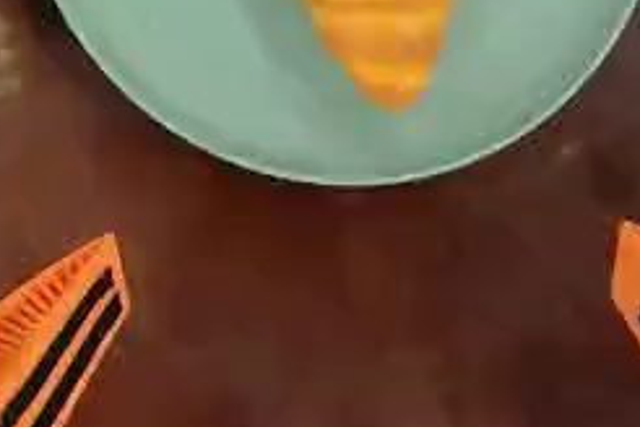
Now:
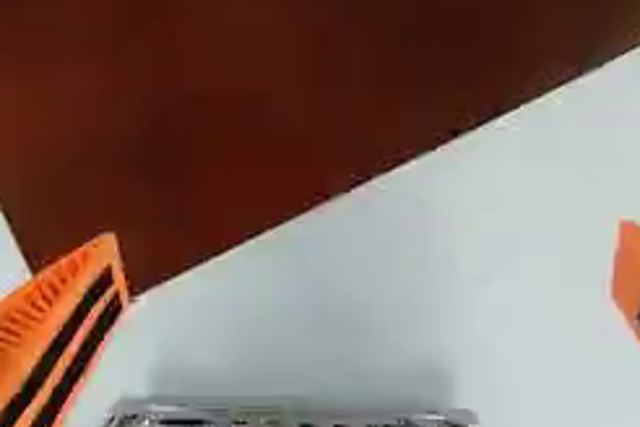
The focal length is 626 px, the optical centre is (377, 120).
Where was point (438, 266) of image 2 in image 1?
hidden
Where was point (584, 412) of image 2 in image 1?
out of view
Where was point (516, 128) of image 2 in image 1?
hidden
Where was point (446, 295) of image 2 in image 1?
hidden
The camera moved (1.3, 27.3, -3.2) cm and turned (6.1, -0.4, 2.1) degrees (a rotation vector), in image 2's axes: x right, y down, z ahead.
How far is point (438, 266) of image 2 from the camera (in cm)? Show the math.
In image 1: hidden, so can't triangulate
Depth: about 98.5 cm
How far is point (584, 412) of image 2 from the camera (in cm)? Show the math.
In image 1: out of view, so can't triangulate
Depth: about 99.8 cm
